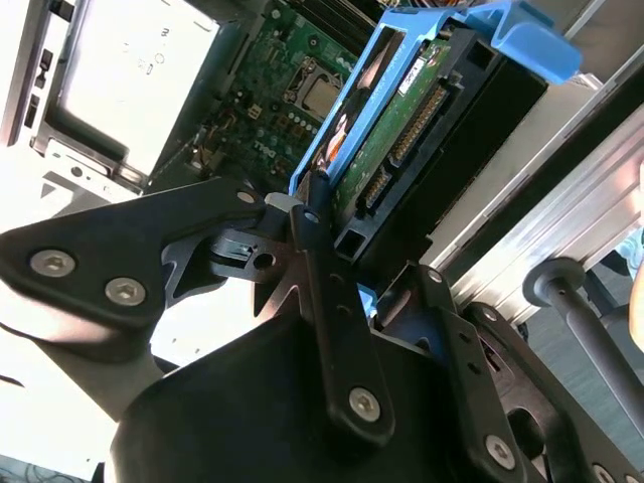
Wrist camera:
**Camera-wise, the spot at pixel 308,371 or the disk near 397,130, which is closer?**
The spot at pixel 308,371

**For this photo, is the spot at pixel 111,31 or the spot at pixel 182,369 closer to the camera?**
The spot at pixel 182,369

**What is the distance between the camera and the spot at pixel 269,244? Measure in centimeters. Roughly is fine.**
Roughly 11 centimeters

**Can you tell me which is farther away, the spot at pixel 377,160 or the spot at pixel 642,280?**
The spot at pixel 642,280

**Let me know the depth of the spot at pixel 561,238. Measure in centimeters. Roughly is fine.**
Roughly 51 centimeters

